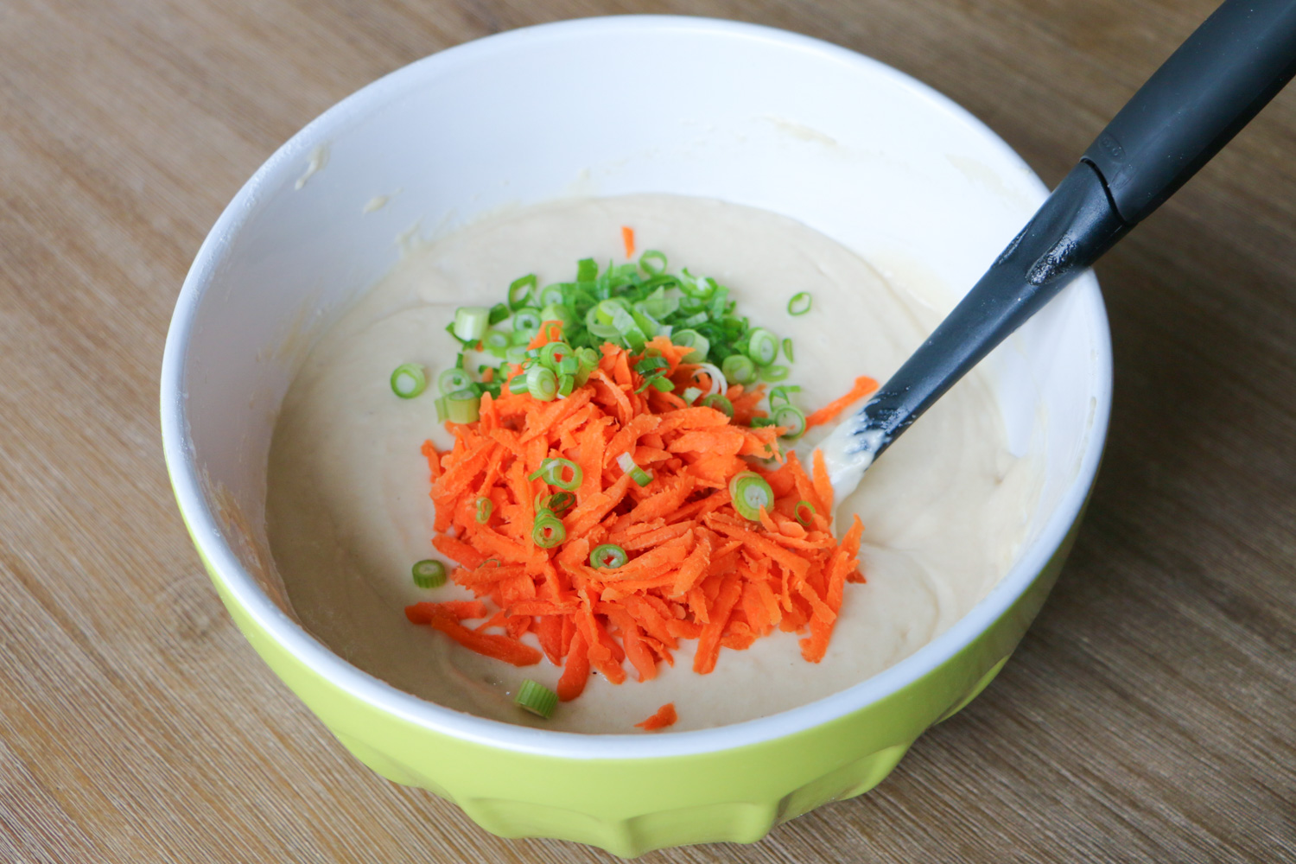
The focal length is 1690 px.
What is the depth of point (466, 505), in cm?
50.5
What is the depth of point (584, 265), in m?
0.57
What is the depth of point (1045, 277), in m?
0.49
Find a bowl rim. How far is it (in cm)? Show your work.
Pixel: (530, 734)
Opposite edges: (161, 372), (1081, 508)
Apparent span = sqrt((1081 - 161)^2 + (508 - 372)^2) = 930 px
Real span: about 24.0 cm
Distance = focal length * real span / apparent span = 1690 * 24.0 / 930 = 43.6 cm
